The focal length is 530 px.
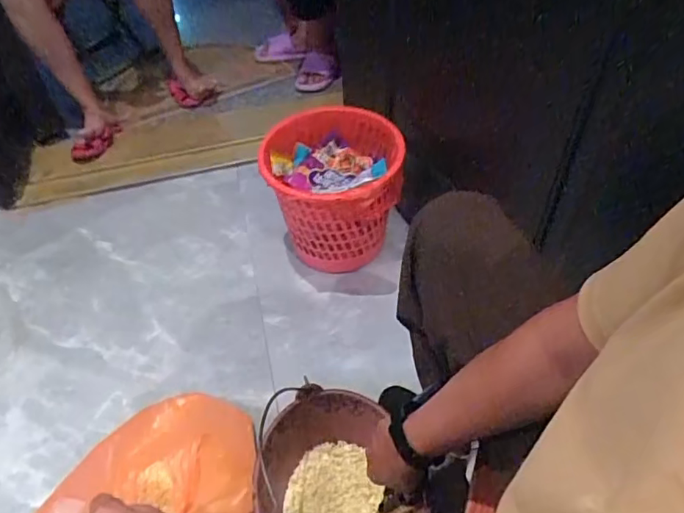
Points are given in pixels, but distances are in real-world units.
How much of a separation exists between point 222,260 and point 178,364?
10.52 inches

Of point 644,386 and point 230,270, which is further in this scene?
point 230,270

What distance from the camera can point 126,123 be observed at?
1598mm

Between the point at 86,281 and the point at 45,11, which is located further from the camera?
the point at 45,11

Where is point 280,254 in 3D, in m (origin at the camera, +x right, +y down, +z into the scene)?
(-0.139, -0.004, 1.197)

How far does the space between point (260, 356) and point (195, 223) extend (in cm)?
43.3

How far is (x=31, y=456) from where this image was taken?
92.4cm

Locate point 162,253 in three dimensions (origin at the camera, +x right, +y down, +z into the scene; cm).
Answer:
(-42.5, -0.6, 125.1)

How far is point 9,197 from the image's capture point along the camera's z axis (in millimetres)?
1402

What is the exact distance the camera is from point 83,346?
108.6 cm

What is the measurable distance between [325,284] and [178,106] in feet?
3.131

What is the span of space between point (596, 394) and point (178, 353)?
869 millimetres

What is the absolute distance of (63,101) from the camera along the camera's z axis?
1.596 m

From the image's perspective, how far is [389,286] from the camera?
1135mm

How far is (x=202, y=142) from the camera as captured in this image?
4.945ft

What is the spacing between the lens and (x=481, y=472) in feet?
1.999

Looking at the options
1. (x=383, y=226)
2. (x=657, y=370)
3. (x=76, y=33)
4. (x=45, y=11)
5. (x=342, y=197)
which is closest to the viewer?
(x=657, y=370)

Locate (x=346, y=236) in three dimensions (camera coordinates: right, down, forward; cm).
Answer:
(0.8, -4.0, 105.0)

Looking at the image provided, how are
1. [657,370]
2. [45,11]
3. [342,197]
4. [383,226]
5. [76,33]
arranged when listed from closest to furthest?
[657,370] → [342,197] → [383,226] → [45,11] → [76,33]

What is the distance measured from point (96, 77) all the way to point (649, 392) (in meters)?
1.923

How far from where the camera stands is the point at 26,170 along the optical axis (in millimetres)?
1412

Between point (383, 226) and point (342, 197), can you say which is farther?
point (383, 226)

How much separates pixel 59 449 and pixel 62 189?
2.557 feet
